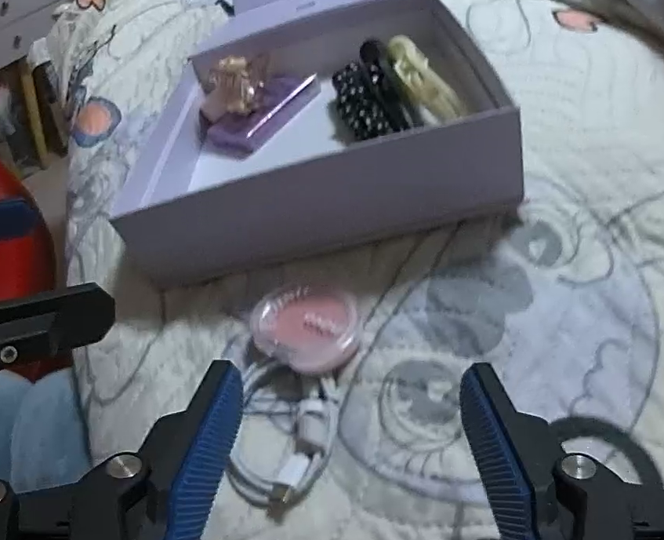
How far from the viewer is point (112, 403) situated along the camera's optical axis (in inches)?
9.07

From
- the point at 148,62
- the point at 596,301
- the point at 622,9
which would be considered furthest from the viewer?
the point at 148,62

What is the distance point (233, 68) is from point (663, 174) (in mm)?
310

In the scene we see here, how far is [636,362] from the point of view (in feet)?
0.601

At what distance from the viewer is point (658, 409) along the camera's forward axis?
166 mm

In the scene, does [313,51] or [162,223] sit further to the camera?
[313,51]

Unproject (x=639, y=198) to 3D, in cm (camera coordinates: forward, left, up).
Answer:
(23.4, -17.6, 3.9)

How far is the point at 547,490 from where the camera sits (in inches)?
2.73

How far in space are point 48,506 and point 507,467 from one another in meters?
0.082

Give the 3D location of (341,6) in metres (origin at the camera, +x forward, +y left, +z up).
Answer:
(0.363, -0.006, 0.220)

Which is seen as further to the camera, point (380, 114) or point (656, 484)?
point (380, 114)

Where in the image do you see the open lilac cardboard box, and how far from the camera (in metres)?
(331, 187), 0.231 metres

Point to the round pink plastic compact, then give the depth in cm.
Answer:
(305, 324), 23.0 cm

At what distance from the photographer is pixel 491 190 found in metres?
0.234

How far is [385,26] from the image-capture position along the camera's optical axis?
372 mm

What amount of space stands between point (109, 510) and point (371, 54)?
0.347 metres

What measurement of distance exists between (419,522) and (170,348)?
0.155m

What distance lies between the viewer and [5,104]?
130.3 centimetres

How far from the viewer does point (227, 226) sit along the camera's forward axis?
0.247 metres
